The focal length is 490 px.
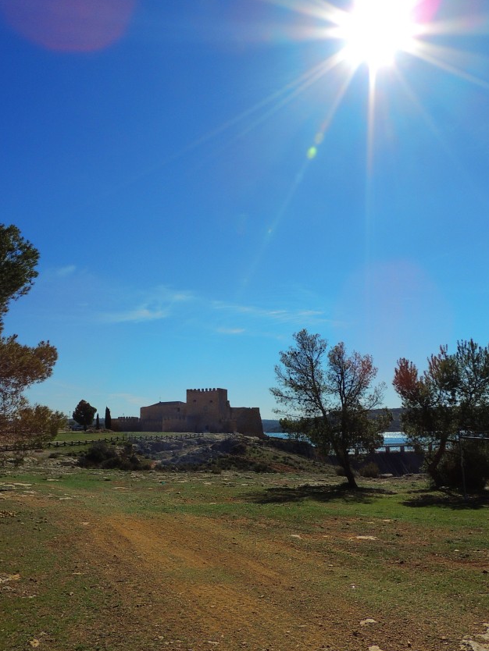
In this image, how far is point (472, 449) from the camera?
2519 centimetres

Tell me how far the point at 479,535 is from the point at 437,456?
15.3 metres

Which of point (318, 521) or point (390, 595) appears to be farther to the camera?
point (318, 521)

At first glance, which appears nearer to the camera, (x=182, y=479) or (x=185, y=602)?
(x=185, y=602)

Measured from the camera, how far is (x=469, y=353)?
26349 millimetres

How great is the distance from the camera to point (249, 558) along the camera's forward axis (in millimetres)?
9829

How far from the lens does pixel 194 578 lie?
8409 mm

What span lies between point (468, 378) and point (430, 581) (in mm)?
20122

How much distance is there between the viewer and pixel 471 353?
26.3 m

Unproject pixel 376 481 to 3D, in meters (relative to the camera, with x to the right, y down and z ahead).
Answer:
(9.60, 11.35, 36.36)

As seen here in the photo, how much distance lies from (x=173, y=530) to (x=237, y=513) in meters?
3.64

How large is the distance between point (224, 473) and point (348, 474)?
11.7 meters

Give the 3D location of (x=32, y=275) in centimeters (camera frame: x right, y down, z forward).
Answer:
(-572, -135, 1301)

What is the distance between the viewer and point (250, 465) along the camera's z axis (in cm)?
4199

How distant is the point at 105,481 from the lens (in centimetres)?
2675

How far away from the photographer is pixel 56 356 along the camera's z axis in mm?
14254

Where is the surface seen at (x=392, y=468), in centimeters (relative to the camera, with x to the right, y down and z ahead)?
(1733, 1685, 5874)

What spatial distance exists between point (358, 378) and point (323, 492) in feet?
22.0

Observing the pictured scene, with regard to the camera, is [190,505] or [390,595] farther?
[190,505]

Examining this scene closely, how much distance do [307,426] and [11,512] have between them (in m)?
16.3

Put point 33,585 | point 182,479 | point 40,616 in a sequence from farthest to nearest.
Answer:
1. point 182,479
2. point 33,585
3. point 40,616

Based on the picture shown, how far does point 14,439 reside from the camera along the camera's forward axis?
41.1 ft

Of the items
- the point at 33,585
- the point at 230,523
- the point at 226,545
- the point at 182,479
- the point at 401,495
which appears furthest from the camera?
the point at 182,479
